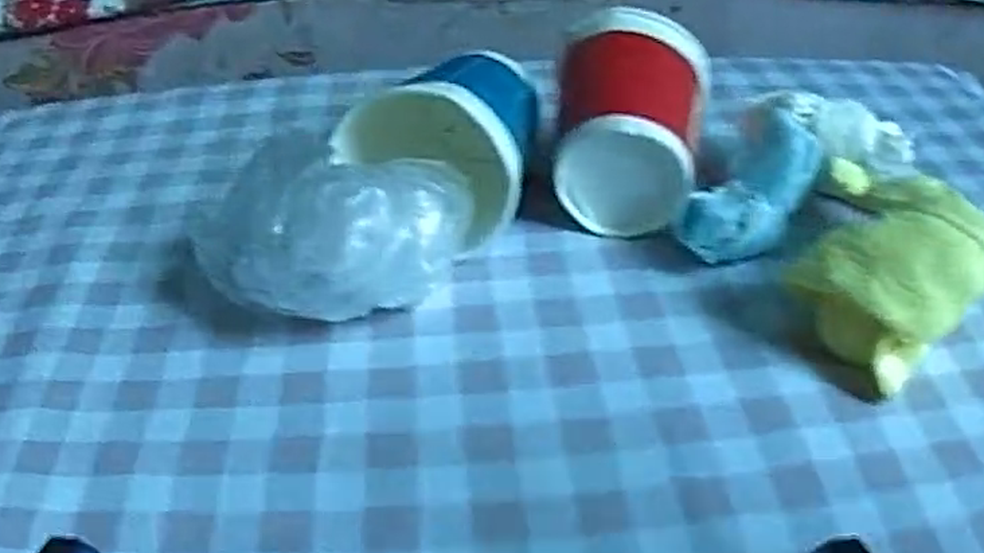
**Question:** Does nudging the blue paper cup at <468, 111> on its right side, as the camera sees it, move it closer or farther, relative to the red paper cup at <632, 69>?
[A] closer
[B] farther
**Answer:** B

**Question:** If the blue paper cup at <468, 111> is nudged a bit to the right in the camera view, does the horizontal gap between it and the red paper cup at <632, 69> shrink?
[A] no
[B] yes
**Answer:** B

